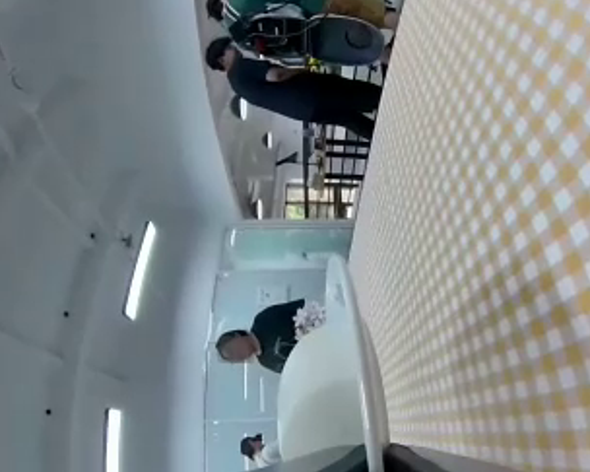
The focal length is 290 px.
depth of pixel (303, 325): 3 ft
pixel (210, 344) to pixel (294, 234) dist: 7 ft
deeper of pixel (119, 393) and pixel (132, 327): Pixel (132, 327)
